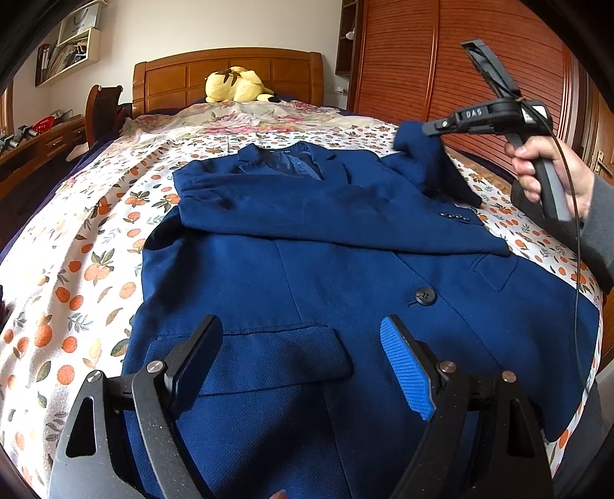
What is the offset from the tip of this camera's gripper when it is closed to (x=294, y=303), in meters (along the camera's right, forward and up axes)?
(-0.004, 0.038, 0.002)

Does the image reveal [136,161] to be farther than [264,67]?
No

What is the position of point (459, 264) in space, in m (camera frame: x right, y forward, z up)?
(0.170, 0.213, -0.006)

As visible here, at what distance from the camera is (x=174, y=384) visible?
0.205 feet

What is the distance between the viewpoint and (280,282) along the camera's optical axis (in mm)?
185

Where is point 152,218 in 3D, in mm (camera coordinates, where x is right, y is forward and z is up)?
(-195, 265, 53)

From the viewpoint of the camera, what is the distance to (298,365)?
4.95 inches

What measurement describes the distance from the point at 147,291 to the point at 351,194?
28.1 cm

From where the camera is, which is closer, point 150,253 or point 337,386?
point 337,386

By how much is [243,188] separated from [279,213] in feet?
0.26

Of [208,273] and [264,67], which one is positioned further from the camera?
[264,67]

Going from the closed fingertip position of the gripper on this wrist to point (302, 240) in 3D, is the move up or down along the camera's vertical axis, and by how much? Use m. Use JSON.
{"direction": "up", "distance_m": 0.052}

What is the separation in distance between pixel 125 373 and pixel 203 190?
0.24 metres

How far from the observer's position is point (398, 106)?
98.8 centimetres

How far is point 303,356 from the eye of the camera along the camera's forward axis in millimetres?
131

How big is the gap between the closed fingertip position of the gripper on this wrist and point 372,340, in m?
0.05

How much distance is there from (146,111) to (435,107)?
1.66 metres

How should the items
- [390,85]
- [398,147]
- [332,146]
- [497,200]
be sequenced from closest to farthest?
[398,147], [497,200], [332,146], [390,85]

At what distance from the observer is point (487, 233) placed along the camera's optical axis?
10.05 inches

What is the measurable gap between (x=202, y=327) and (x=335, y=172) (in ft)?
1.20

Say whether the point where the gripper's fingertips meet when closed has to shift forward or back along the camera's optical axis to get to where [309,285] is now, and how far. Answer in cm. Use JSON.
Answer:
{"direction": "forward", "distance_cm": 5.4}

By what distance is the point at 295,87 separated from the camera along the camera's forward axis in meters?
1.36

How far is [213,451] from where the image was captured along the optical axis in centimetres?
7.9

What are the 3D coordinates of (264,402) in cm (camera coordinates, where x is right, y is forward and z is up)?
(-1.9, 10.6, -7.5)

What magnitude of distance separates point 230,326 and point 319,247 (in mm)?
115

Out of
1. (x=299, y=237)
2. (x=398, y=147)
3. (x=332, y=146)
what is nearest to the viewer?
(x=299, y=237)

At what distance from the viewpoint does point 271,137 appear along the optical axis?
2.075 feet
